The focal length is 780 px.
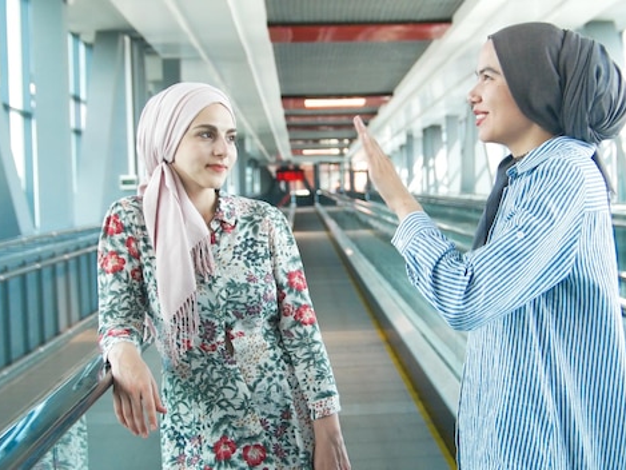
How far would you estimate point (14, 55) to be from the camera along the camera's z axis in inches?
631

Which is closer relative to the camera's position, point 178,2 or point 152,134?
point 152,134

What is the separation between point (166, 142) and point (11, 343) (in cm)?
643

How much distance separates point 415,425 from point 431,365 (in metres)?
0.73

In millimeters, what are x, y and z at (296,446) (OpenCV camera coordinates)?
(-43, 579, 2129)

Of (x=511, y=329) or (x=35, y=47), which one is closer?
(x=511, y=329)

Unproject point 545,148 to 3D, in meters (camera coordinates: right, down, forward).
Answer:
(0.48, -0.18, 1.58)

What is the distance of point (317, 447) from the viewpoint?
2.13 m

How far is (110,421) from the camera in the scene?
2.47 m

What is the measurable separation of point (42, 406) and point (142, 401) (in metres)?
0.23

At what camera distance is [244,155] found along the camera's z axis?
4784 cm

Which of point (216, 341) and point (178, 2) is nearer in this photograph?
point (216, 341)

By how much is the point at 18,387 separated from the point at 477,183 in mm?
23938

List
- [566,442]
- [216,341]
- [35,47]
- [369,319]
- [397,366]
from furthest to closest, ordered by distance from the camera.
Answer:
[35,47], [369,319], [397,366], [216,341], [566,442]

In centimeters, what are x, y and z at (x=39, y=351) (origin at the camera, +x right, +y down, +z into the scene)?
(-287, 123, 829)

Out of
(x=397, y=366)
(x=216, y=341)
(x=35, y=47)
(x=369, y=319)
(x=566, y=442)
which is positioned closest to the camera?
(x=566, y=442)

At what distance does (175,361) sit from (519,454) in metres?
0.92

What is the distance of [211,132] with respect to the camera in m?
2.18

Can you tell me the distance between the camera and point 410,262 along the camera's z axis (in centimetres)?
158

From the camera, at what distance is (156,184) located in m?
2.06

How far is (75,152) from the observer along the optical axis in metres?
20.0

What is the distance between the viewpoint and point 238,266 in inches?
82.5

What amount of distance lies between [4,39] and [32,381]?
32.7 feet
